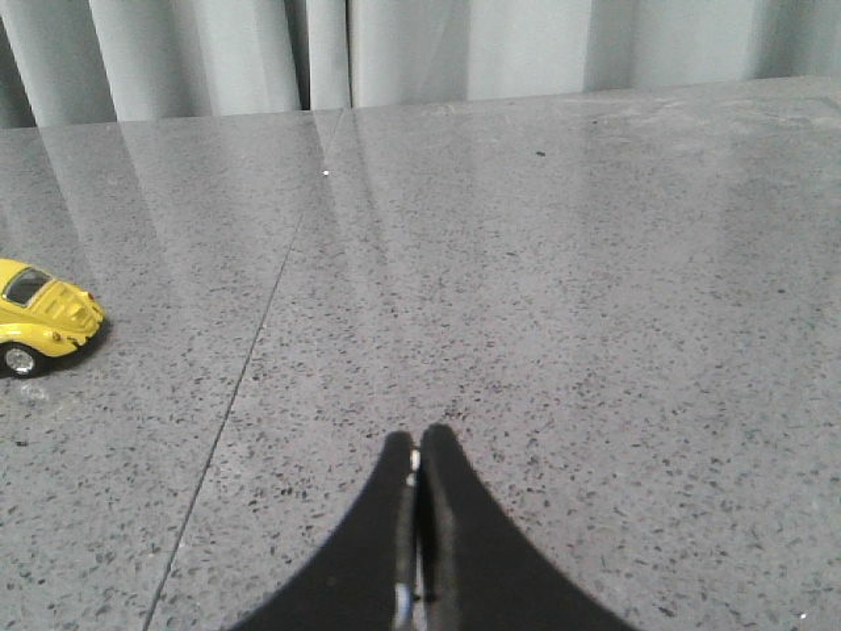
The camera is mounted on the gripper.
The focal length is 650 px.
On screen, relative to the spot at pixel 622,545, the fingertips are higher.
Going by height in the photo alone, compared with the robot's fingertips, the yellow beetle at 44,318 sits higher.
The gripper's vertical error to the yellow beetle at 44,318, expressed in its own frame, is 31 mm down.
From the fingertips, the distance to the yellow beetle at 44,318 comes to 221 mm.
